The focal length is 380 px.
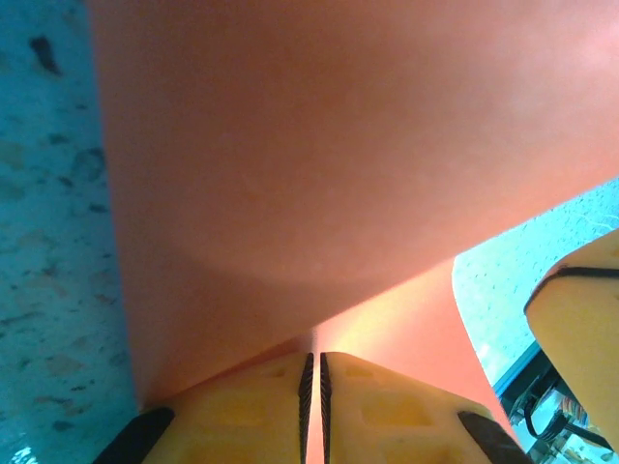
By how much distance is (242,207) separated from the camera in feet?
0.20

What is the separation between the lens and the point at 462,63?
0.268ft

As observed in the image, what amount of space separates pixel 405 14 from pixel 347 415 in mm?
69

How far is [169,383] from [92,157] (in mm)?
43

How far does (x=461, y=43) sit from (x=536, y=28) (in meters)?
0.03

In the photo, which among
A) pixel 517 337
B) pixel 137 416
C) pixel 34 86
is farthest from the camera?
pixel 517 337

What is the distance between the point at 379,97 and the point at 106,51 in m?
0.05

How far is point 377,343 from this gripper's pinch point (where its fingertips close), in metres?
0.03

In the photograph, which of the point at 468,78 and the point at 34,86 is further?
the point at 468,78

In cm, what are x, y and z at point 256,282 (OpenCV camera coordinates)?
(-1.0, 1.0, 7.0)

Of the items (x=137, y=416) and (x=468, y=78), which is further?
(x=468, y=78)

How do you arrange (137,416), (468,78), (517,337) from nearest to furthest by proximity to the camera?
(137,416)
(468,78)
(517,337)

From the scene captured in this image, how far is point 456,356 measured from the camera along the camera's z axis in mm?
171

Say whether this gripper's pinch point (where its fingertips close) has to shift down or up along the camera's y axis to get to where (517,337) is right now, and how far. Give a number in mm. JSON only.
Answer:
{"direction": "down", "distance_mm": 34}

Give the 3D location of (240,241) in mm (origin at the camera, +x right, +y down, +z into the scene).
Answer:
(-12, 2, 64)

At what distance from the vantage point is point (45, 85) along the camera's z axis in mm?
39

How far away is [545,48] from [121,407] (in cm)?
13.0

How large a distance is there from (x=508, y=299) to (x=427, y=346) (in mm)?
72

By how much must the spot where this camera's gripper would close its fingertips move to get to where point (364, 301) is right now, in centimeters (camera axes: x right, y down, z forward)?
(1.3, -1.6, 0.4)

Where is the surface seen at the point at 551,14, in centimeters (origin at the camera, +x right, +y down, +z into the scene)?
(6.3, -5.6, 9.6)

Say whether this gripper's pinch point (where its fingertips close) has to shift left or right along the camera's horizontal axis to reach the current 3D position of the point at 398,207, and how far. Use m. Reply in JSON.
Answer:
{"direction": "right", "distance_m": 0.020}

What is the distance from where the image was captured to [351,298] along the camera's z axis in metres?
0.09

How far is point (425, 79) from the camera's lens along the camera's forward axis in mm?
76

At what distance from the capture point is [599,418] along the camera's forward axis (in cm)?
7.3

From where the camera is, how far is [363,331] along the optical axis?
0.10m

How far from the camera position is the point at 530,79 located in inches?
4.05
